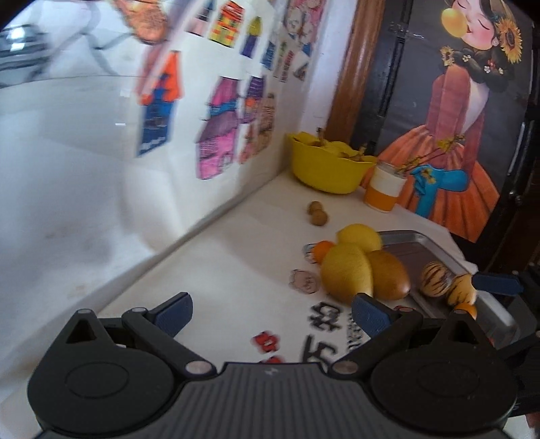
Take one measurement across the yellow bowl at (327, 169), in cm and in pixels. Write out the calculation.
Physical size ≈ 16.7 cm
Opposite edges: (290, 155), (364, 175)
Size in pixels = √((364 - 290)² + (175 - 155)²) = 77 px
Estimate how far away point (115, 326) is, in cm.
7.6
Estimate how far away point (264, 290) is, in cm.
24.2
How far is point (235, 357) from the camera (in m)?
0.169
